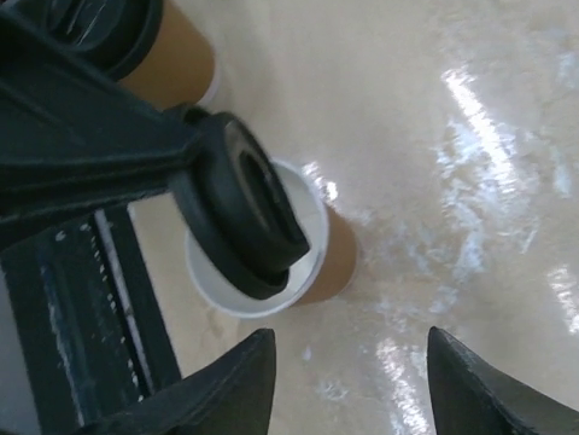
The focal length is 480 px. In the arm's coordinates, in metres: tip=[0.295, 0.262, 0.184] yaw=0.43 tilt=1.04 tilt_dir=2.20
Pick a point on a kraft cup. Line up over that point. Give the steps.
Kraft cup: pixel (322, 274)
Spot straight below the gripper: (436, 340)
Offset right in the image ~ -0.055 m
Offset up in the image ~ 0.038 m
Image right, in the arm's axes = (cos(yaw), sin(yaw)) = (cos(0.43), sin(0.43)) = (0.909, 0.417)
Image up, in the arm's axes = (-sin(yaw), cos(yaw)) = (-0.417, 0.909)
Move = offset right * image right + offset up * image up = -0.055 * (0.909, 0.417) + 0.038 * (-0.417, 0.909) = (-0.066, 0.012) m
Goal = tip + move = (0.295, 0.262) + (-0.066, 0.012) = (0.229, 0.274) m
Distance to move = sqrt((-0.066)**2 + 0.012**2) = 0.067 m
Lined up already (within 0.02 m)? 0.067 >= 0.02, so no
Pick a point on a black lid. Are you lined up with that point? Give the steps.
Black lid: pixel (107, 23)
Spot straight below the gripper: (436, 340)
Offset right in the image ~ -0.182 m
Offset up in the image ~ 0.194 m
Image right, in the arm's axes = (cos(yaw), sin(yaw)) = (cos(0.43), sin(0.43)) = (0.909, 0.417)
Image up, in the arm's axes = (-sin(yaw), cos(yaw)) = (-0.417, 0.909)
Move = offset right * image right + offset up * image up = -0.182 * (0.909, 0.417) + 0.194 * (-0.417, 0.909) = (-0.246, 0.100) m
Goal = tip + move = (0.295, 0.262) + (-0.246, 0.100) = (0.049, 0.362) m
Distance to move = sqrt((-0.246)**2 + 0.100**2) = 0.266 m
Lined up (within 0.02 m)? 0.266 >= 0.02, so no
